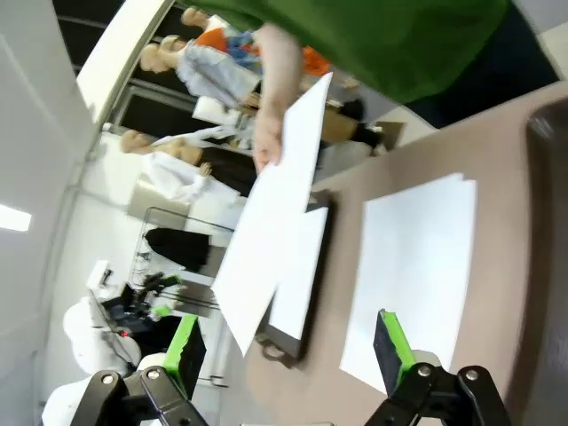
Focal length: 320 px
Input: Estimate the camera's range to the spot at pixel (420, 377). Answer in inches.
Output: 3.6
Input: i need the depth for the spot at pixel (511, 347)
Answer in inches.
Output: 9.6
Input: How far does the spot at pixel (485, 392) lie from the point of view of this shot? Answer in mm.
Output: 74
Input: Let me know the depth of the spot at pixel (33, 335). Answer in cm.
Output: 312.6
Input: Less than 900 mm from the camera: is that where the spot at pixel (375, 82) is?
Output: Yes.
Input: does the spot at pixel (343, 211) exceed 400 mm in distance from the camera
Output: Yes.
